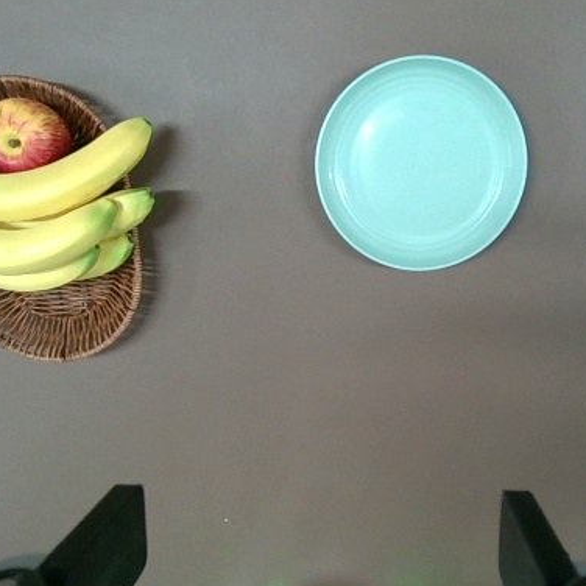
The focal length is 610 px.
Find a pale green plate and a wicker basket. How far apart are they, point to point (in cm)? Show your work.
Pale green plate: pixel (420, 162), depth ≈ 58.8 cm
Wicker basket: pixel (45, 329), depth ≈ 63.3 cm
Offset in the image plane ≈ 42.3 cm
Depth offset = 63.3 - 58.8 = 4.5 cm
Total distance = √(offset in the image plane² + depth offset²) = √(42.3² + 4.5²) = 42.5 cm
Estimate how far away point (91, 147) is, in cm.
53.4
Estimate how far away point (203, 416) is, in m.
0.67
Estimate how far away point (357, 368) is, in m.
0.65
